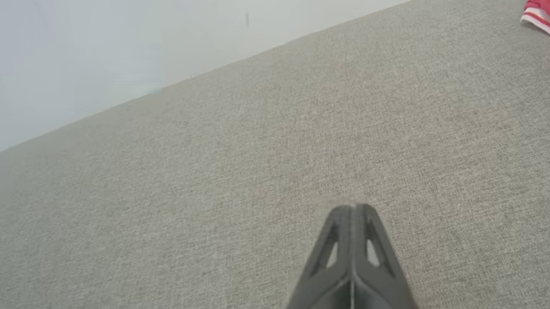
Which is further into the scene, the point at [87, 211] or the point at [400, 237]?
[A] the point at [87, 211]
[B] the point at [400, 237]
A
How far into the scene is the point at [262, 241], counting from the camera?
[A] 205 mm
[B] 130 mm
A
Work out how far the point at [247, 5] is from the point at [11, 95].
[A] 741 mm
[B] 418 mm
B
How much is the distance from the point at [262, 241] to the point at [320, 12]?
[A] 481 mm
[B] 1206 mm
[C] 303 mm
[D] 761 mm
A
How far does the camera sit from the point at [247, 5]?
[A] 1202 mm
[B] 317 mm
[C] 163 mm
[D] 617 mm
D
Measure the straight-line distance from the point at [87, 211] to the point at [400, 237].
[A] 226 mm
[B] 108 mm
A
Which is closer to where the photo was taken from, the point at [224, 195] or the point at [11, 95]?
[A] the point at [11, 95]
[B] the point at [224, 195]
B
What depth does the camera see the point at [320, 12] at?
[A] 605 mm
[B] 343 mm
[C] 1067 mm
A
